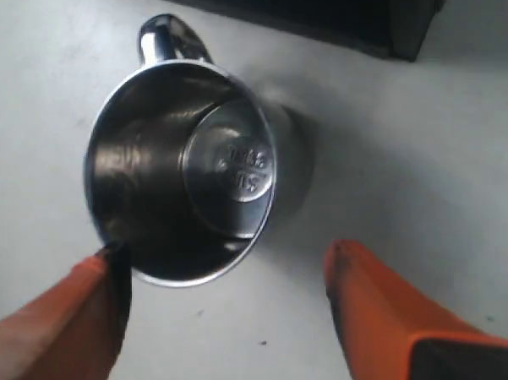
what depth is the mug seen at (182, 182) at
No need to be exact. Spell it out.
Twenty-two centimetres.
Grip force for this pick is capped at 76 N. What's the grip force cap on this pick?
The grip force cap is 76 N.
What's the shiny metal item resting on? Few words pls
A pale grey surface
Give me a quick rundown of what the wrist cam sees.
A shiny metal mug lies on a pale grey surface with its open end facing the camera, showing stamped markings on the inside base. Two orange and black gripper fingers come in from the bottom corners. Part of a black object is visible along the top edge.
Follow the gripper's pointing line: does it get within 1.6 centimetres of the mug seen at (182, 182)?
No.
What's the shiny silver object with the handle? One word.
Mug
